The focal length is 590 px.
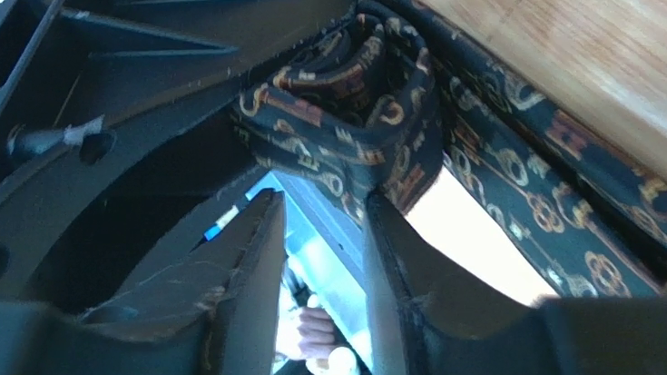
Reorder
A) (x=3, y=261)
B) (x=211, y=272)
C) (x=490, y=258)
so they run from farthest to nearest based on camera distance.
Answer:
(x=490, y=258), (x=3, y=261), (x=211, y=272)

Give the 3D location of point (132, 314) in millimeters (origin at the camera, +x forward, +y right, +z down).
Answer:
(71, -24, 15)

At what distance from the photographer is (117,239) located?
161 millimetres

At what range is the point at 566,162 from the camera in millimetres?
122

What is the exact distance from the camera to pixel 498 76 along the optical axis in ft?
0.43

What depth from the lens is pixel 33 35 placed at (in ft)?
0.48

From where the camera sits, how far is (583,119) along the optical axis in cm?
11.8

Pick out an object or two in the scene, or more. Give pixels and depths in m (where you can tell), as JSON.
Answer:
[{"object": "small loose coil", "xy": [349, 100], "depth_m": 0.153}, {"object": "tie", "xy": [567, 203]}]

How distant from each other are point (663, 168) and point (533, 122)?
2.7 cm

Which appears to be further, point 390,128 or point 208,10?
point 208,10

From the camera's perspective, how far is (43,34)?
145 mm

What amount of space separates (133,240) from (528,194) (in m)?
0.10

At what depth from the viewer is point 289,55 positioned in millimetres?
154

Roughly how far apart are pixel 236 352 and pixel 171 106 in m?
0.08

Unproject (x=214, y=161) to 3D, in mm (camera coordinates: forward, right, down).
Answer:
(167, -34, -8)

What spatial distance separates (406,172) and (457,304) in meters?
0.08

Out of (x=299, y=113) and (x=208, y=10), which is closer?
(x=299, y=113)

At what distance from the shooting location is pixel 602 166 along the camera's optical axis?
11.4cm
